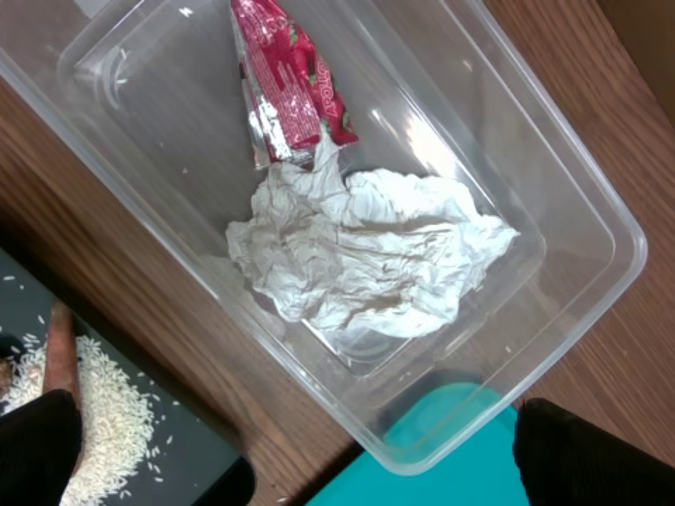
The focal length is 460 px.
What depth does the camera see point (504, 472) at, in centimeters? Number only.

37.8

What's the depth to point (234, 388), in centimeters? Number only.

32.5

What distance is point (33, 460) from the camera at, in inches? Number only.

2.9

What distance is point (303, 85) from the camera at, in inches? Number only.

10.7

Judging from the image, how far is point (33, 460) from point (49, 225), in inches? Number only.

10.1

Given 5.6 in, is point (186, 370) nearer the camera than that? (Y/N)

N

